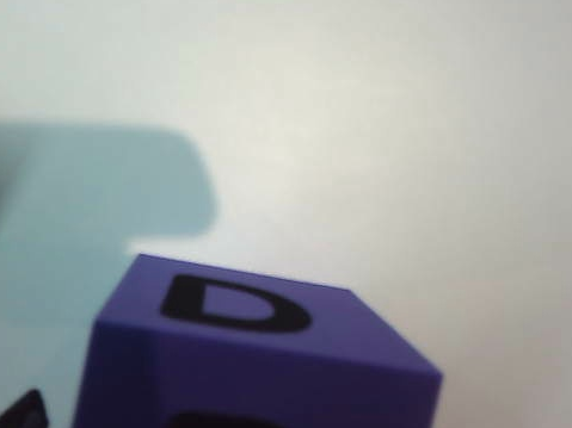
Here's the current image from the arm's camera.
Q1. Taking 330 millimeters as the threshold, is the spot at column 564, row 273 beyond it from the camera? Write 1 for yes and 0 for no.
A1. 0

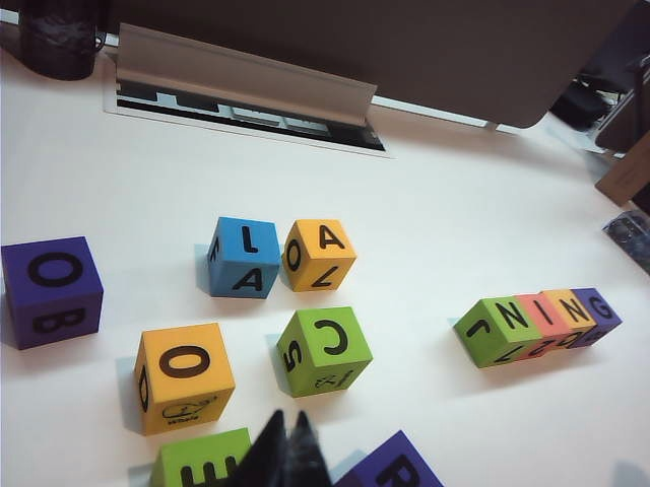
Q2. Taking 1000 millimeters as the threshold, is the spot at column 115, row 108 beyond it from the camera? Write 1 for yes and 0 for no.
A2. 0

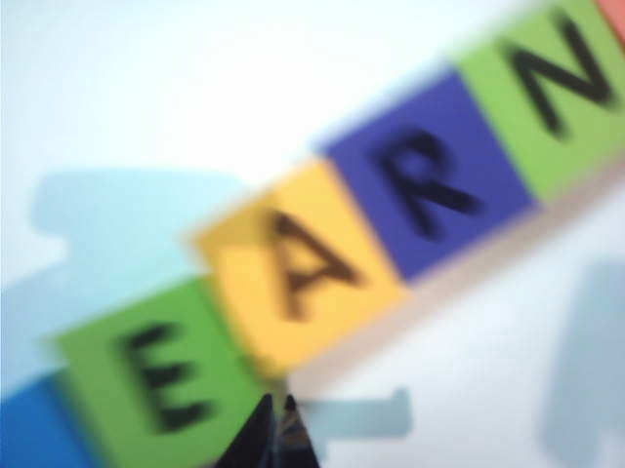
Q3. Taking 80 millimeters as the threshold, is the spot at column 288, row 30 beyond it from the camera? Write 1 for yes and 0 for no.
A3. 1

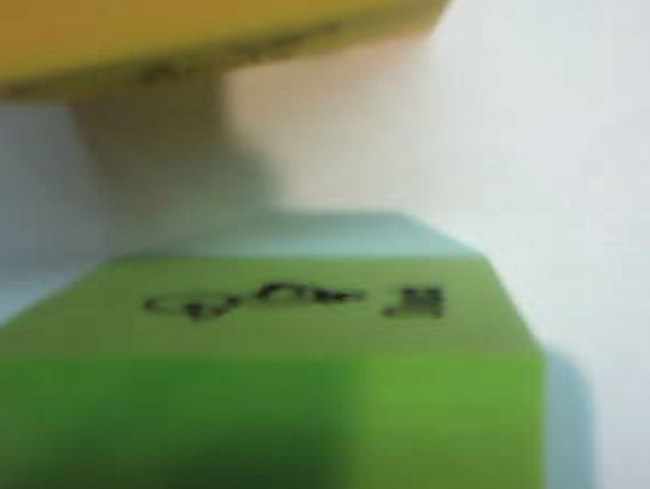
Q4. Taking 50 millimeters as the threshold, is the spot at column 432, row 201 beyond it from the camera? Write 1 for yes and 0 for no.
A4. 1

